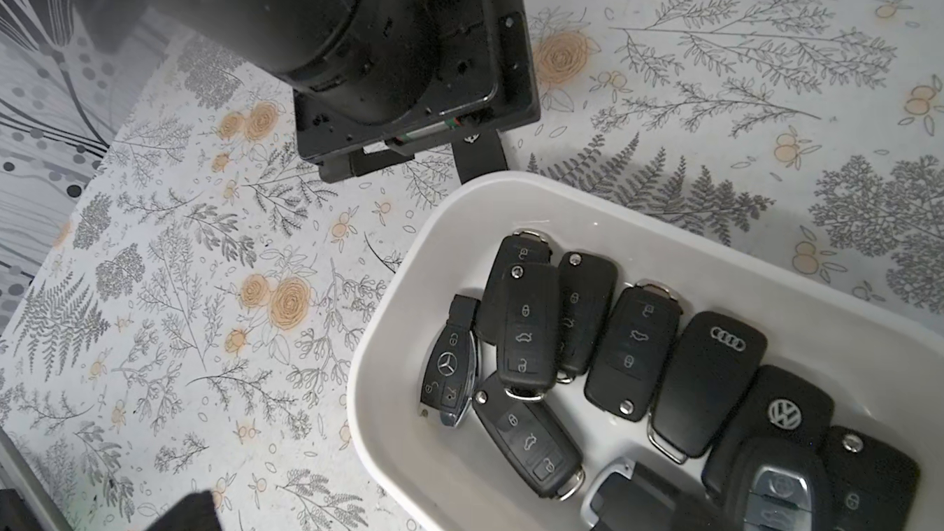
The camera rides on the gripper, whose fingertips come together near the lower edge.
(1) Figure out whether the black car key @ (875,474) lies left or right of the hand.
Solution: right
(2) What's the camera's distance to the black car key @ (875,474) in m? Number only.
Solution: 0.194
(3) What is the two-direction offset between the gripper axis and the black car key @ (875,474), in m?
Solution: 0.178 right and 0.075 down
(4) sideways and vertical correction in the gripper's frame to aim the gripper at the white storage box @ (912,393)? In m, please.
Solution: 0.188 right and 0.043 down
